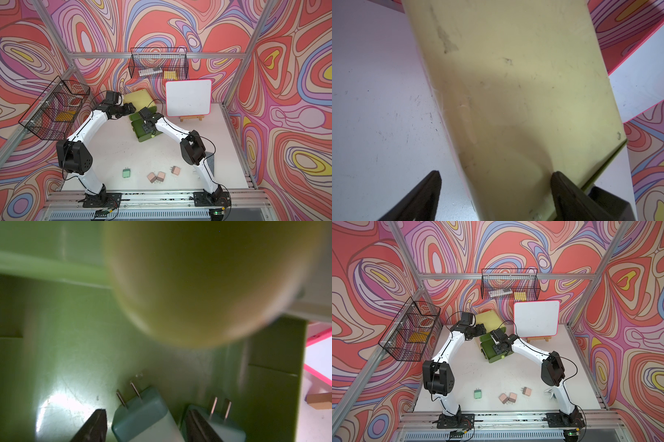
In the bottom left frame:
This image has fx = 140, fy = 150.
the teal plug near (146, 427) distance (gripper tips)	0.3 in
